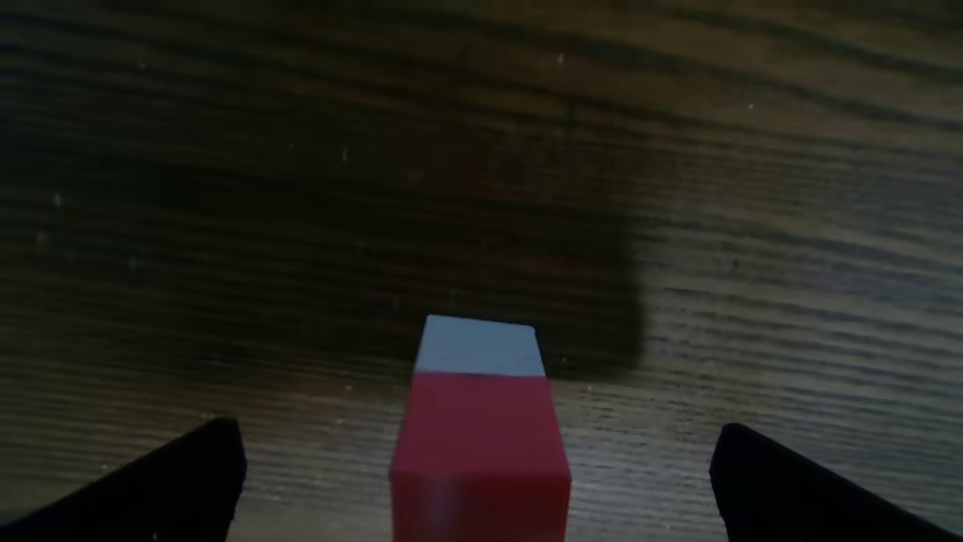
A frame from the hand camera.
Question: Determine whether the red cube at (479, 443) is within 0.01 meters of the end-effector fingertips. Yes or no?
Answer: no

